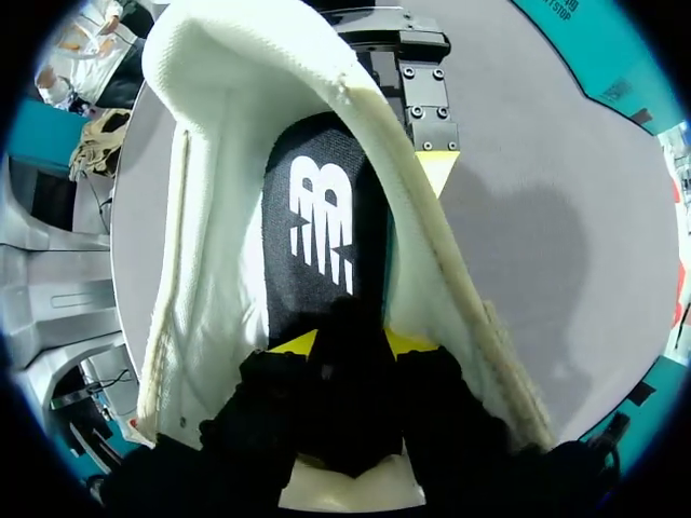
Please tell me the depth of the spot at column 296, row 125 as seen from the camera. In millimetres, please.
about 106 millimetres
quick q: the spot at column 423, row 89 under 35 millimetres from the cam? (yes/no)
no
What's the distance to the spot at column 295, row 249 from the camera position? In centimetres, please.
about 11.2 centimetres
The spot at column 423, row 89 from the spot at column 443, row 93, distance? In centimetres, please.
about 0.9 centimetres
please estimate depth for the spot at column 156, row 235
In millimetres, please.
about 171 millimetres
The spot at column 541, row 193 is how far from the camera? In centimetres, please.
about 11.2 centimetres
